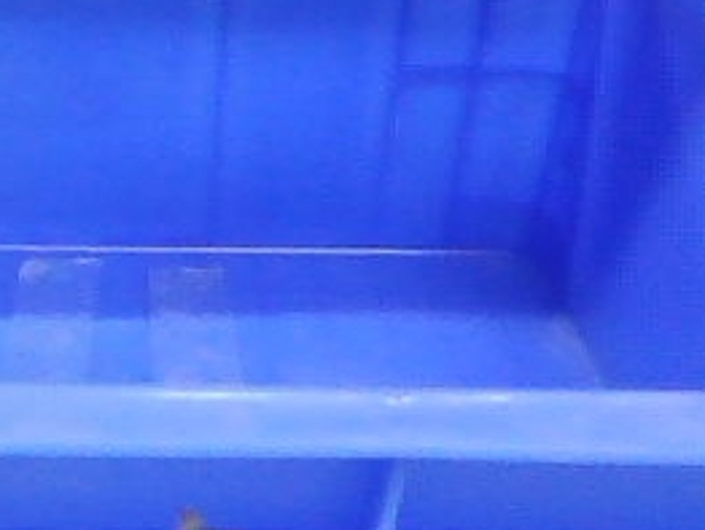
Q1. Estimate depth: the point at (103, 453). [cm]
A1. 17.1 centimeters.

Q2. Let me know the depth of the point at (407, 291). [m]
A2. I'd estimate 0.512 meters.

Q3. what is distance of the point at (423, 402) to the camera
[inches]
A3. It's 7.3 inches away.

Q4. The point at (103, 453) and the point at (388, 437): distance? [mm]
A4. Around 38 millimeters.

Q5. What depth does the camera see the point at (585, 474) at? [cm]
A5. Maybe 19.2 centimeters.

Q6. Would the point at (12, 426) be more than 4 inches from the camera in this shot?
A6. yes

